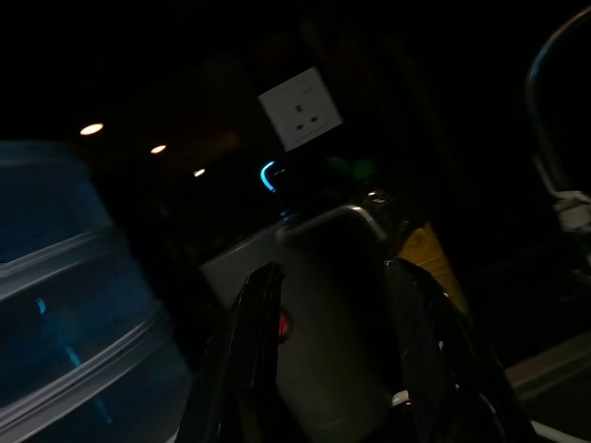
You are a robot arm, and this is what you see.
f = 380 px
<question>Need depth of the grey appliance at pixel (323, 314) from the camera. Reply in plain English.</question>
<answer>Relative to the camera, the grey appliance at pixel (323, 314) sits at a depth of 0.383 metres.</answer>
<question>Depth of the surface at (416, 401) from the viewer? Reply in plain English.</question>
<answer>The surface at (416, 401) lies at roughly 0.081 metres from the camera.</answer>
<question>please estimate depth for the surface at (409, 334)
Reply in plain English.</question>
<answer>The depth at the surface at (409, 334) is 0.090 metres.</answer>
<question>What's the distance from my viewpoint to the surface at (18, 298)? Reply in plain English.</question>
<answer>The surface at (18, 298) lies at roughly 0.284 metres from the camera.</answer>
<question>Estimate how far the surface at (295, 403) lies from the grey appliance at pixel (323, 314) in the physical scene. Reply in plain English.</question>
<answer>The straight-line distance between the grey appliance at pixel (323, 314) and the surface at (295, 403) is 0.103 metres.</answer>
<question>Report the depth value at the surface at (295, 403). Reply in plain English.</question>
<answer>From the lens, the surface at (295, 403) is about 0.393 metres away.</answer>
